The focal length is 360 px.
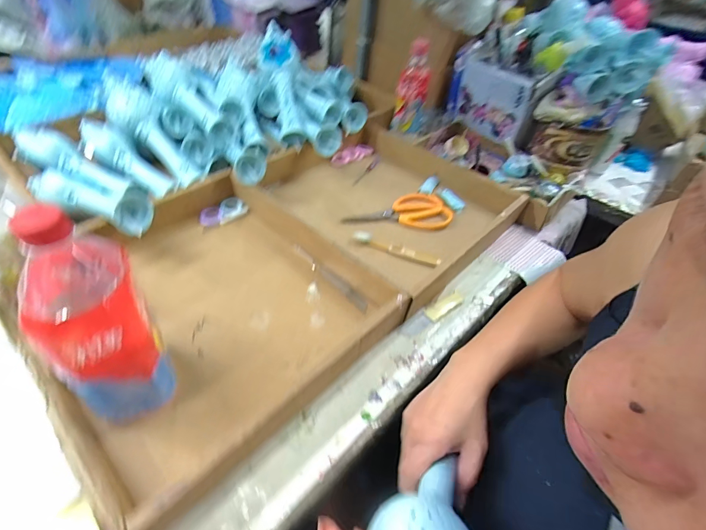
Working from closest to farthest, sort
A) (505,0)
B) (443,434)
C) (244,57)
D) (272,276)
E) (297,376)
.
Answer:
(443,434)
(297,376)
(272,276)
(505,0)
(244,57)

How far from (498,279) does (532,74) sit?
0.403 meters

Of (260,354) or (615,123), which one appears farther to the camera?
(615,123)

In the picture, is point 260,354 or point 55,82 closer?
point 260,354

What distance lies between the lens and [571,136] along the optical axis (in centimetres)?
74.5

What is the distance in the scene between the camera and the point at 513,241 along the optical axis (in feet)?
2.091

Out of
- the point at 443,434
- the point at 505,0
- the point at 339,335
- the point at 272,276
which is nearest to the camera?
the point at 443,434

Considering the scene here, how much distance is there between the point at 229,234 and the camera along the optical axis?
57.0 centimetres

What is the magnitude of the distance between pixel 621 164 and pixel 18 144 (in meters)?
1.207

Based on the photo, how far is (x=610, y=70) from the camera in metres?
0.706

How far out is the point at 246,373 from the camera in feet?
1.299

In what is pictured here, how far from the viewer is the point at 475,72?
0.774 meters

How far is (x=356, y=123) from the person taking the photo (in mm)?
753

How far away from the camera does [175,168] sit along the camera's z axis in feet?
1.955

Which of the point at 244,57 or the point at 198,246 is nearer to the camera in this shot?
the point at 198,246

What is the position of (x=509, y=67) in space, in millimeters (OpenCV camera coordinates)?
(301, -381, 739)

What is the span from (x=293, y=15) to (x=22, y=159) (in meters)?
0.894

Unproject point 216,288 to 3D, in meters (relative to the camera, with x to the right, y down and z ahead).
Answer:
(-0.188, 0.032, 0.485)

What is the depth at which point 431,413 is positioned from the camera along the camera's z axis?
354 millimetres

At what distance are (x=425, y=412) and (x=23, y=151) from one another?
71.6cm

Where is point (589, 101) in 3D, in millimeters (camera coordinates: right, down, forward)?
(440, -304, 719)

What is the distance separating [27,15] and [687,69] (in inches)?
76.55

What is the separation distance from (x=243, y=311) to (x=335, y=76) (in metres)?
0.605
